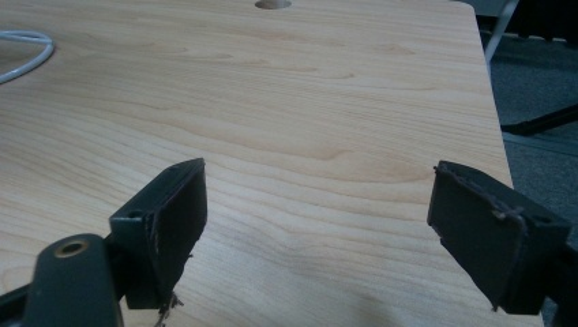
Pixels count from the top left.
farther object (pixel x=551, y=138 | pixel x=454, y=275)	pixel x=551, y=138
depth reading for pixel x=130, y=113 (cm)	21.5
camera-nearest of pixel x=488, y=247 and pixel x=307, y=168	pixel x=488, y=247
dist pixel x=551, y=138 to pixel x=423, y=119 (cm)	124.7
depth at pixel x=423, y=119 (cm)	20.5
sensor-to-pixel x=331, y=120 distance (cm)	20.5
